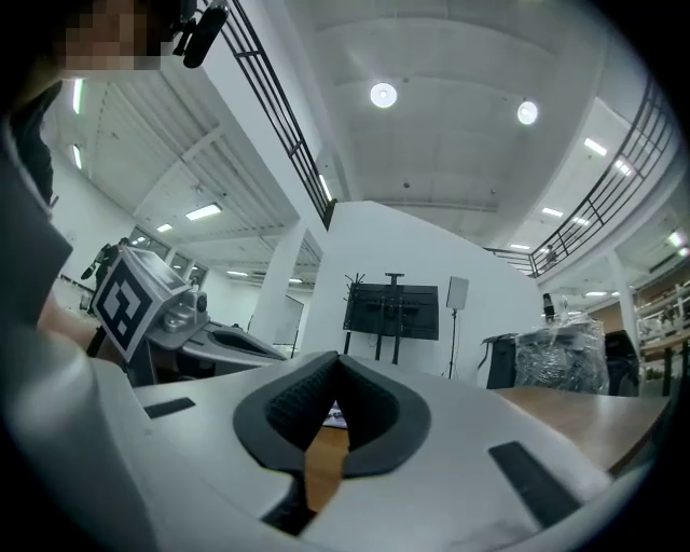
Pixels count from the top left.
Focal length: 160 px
Pixel (228,293) is more remote from the camera than pixel (377,149) by 121 cm.
From where the picture was taken, pixel (439,317) is about 212 cm away.
The z-distance from the camera to pixel (300,280) is 507 cm.
Along the camera's viewing axis, pixel (220,237) is 348 cm out.
In the real scene, pixel (335,323) and pixel (377,149) are separated by 493 cm, point to point.
Pixel (220,237) and pixel (300,280) sit about 259 cm from each other.
